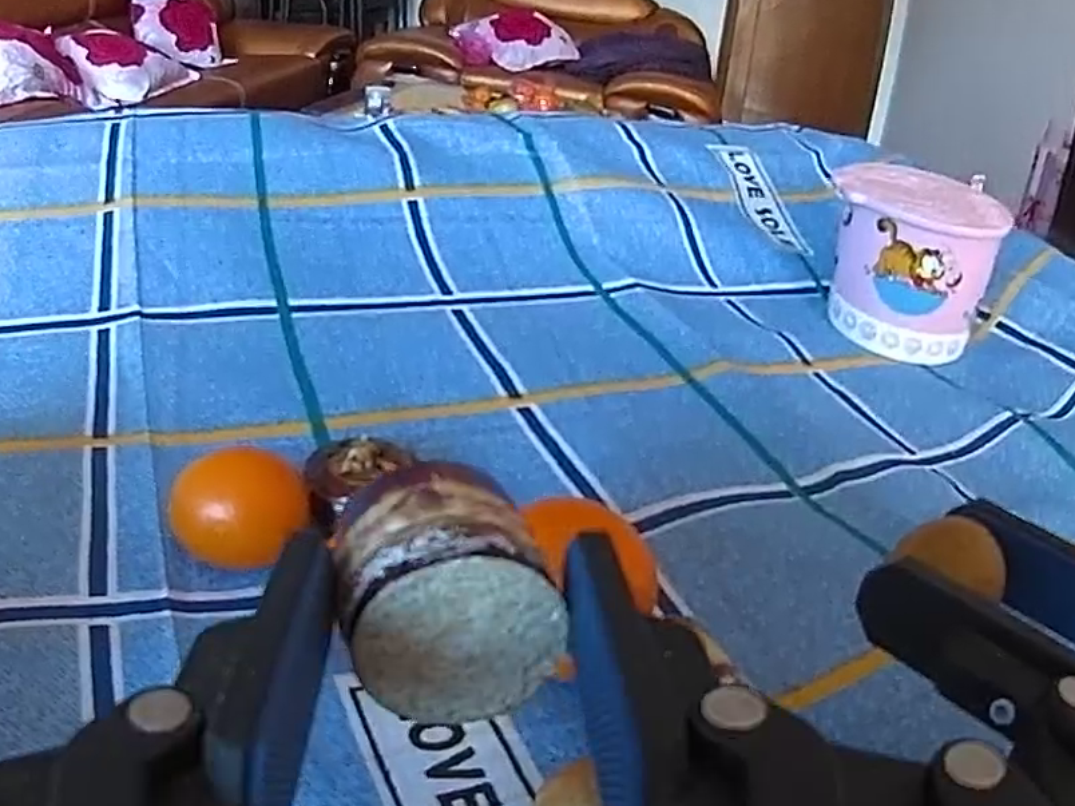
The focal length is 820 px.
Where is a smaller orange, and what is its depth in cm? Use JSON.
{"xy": [237, 505], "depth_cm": 21.4}
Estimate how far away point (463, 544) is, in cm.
11.2
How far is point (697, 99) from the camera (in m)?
3.145
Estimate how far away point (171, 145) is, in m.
0.409
